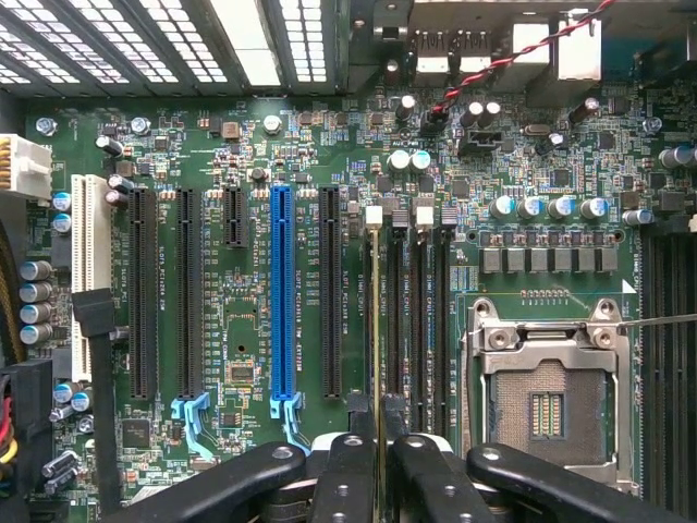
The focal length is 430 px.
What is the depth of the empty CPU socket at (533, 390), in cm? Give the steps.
Physical size ≈ 7.0 cm
Edge pixels: (476, 390), (631, 390)
Apparent size = 631 − 476 = 155 px
Depth = focal length × physical size ÷ apparent size = 430 × 7.0 ÷ 155 = 19.4 cm
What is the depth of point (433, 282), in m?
0.189
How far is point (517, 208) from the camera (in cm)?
19.0
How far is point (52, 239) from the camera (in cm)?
18.5
